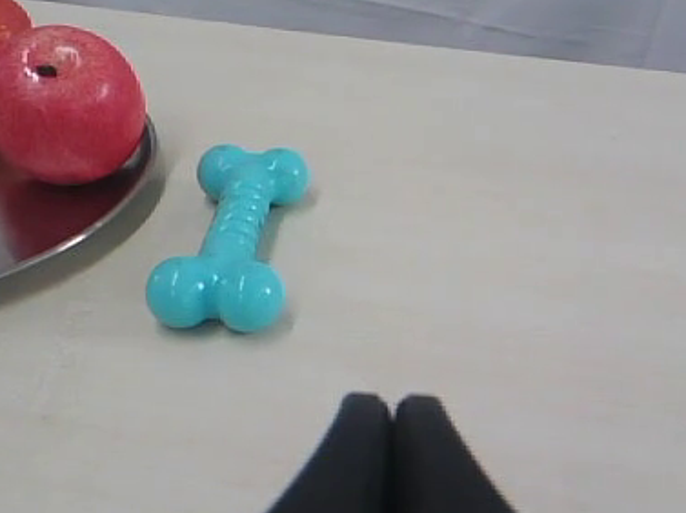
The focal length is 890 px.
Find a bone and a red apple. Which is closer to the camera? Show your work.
Bone: pixel (224, 284), depth ≈ 38.8 cm
Red apple: pixel (64, 102), depth ≈ 44.5 cm
Compare the depths: 38.8 < 44.5
Closer: bone
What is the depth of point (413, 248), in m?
0.46
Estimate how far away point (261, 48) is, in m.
0.66
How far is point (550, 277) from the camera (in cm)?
44.5
